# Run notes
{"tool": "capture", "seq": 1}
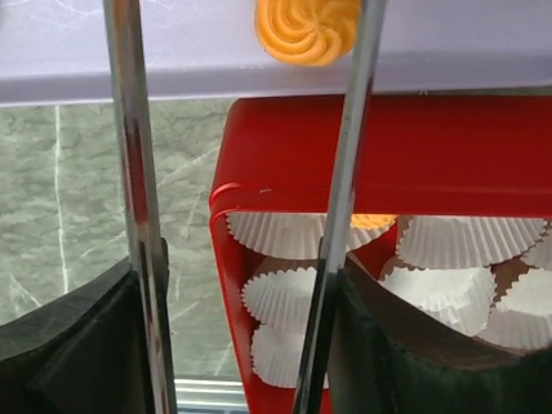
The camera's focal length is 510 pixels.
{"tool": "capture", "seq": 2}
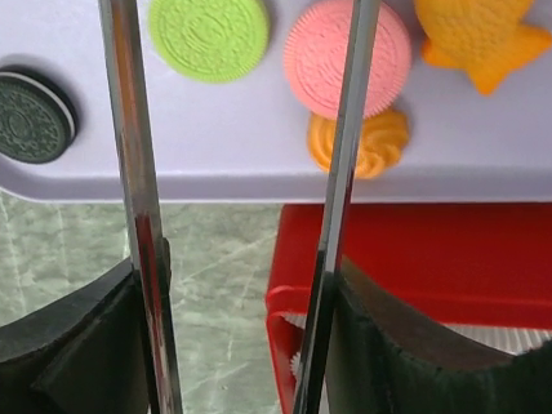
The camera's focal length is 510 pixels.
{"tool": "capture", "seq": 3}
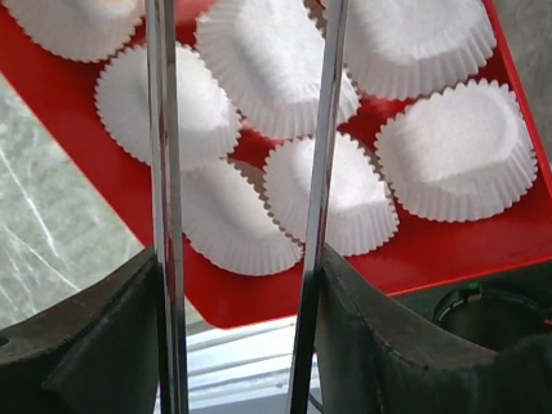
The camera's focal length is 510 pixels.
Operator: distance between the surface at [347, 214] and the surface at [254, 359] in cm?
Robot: Approximately 17.8 cm.
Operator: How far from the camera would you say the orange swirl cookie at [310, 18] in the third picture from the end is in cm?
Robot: Approximately 17.4 cm.
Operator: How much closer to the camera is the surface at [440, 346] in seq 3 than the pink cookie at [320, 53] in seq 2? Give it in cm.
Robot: 10.1 cm.
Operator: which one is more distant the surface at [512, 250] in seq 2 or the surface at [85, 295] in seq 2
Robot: The surface at [512, 250] in seq 2.
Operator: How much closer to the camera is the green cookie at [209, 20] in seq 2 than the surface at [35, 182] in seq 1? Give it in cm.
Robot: 9.5 cm.
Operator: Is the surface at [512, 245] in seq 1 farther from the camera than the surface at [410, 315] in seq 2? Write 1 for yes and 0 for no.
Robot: 1
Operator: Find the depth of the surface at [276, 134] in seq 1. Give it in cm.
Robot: Approximately 19.8 cm.
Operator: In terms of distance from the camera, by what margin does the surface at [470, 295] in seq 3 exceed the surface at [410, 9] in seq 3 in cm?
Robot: Approximately 8.4 cm.
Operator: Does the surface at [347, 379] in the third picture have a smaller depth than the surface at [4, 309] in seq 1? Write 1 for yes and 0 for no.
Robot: 1
